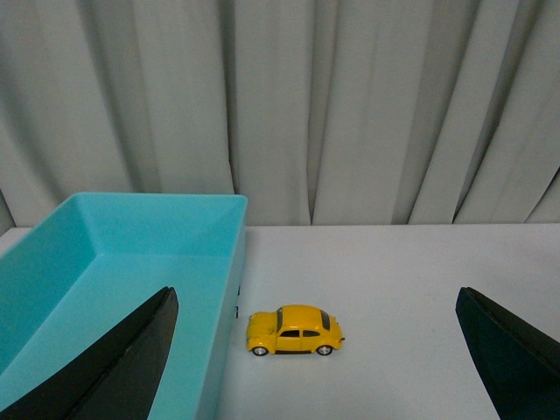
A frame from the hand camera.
Need the farther of the teal bin @ column 149, row 198 and the point at column 256, row 332 from the camera. Answer in a sentence.
I'd go with the teal bin @ column 149, row 198.

Find the distance between the white table @ column 411, row 263 and the camera. Tell me briefly.
Estimated at 50.3 centimetres.

Compute the depth of the point at column 535, row 49 in camera coordinates. Answer in a sentence.
It's about 42.9 centimetres away.

Camera-to-yellow beetle toy @ column 295, row 329 range? Answer in a sentence.
That's 35.4 centimetres.

